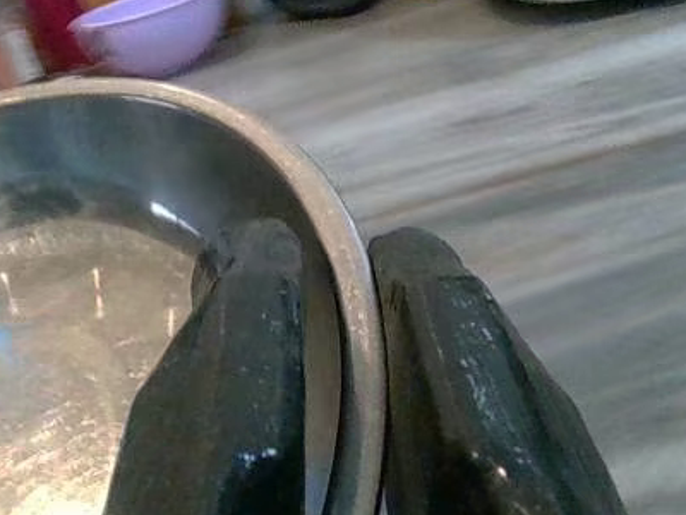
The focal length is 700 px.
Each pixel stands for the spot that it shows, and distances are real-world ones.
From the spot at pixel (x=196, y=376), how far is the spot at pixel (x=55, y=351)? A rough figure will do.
4 inches.

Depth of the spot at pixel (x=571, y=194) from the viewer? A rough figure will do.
11 inches.

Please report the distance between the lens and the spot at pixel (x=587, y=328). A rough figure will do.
8 inches.

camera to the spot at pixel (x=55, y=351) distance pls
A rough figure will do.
6 inches.

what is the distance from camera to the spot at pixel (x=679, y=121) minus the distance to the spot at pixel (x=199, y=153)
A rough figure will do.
7 inches.

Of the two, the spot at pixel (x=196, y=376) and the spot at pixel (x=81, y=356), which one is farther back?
The spot at pixel (x=81, y=356).

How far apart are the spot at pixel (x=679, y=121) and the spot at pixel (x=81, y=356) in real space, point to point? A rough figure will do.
11 inches.

